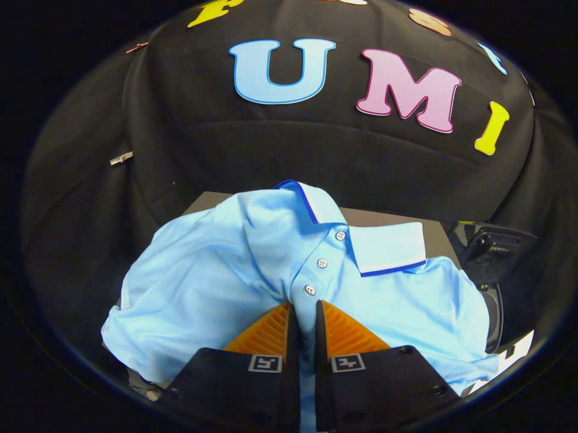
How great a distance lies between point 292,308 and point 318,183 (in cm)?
68.7

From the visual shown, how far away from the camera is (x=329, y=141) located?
0.636 metres

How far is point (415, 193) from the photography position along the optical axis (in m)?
0.701

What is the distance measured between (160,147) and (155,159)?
70mm

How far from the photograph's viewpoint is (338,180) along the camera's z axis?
741mm

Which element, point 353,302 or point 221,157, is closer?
point 353,302

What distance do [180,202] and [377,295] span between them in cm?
107.7

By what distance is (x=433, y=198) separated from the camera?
0.691m

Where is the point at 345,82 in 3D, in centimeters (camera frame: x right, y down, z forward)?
(16.8, -51.2, 46.8)

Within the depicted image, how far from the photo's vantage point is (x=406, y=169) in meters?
0.643

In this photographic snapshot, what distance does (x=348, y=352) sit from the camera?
7.0cm

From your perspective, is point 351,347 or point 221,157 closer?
point 351,347

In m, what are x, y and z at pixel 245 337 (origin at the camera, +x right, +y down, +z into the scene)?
(-0.027, 0.080, 0.089)

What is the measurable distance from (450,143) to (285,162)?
686 mm

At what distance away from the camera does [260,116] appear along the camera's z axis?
0.607 metres

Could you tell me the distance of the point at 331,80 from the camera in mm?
472

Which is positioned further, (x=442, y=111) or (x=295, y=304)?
(x=442, y=111)
